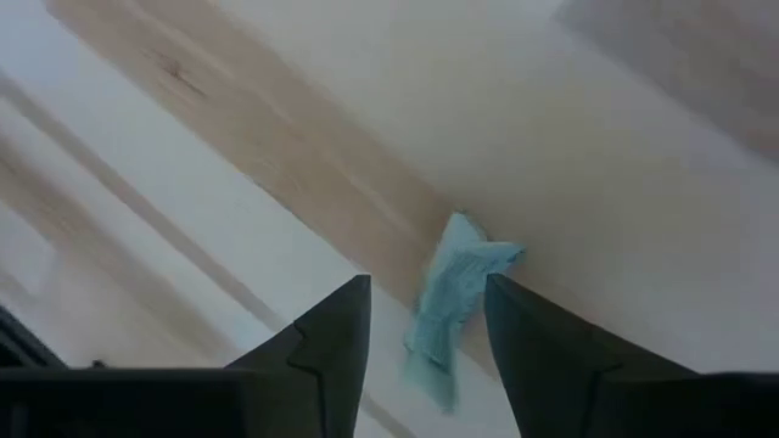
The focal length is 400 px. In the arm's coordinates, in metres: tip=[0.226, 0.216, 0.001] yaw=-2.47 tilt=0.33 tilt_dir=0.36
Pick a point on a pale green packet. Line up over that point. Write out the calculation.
Pale green packet: pixel (453, 303)
Where the gripper would land: (429, 285)
Offset right in the picture ≈ 0.006 m
Offset up in the picture ≈ -0.006 m
Picture right, in the arm's axes = (cos(yaw), sin(yaw)) = (cos(-2.47), sin(-2.47)) = (-0.783, -0.622)
Picture up, in the arm's axes = (-sin(yaw), cos(yaw)) = (0.622, -0.783)
Move = offset right × picture right + offset up × picture up = 0.006 × (-0.783, -0.622) + (-0.006) × (0.622, -0.783) = (-0.008, 0.001) m
Target = tip + move = (0.226, 0.216) + (-0.008, 0.001) = (0.218, 0.217) m
Distance to move = √((-0.008)² + 0.001²) = 0.008 m
Lined up to begin with (within 0.02 m)? 0.008 < 0.02, so yes
